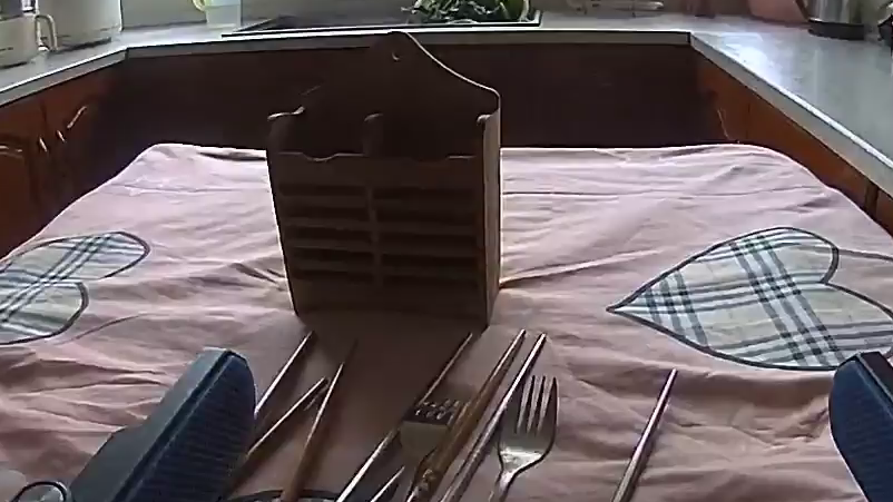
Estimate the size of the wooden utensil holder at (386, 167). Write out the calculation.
True size ~ 18.6 cm
Edges: (383, 37), (383, 309)
Apparent size = 309 - 37 = 272 px
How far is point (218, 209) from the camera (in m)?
0.617
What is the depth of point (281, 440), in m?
0.318
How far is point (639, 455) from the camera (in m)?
0.305
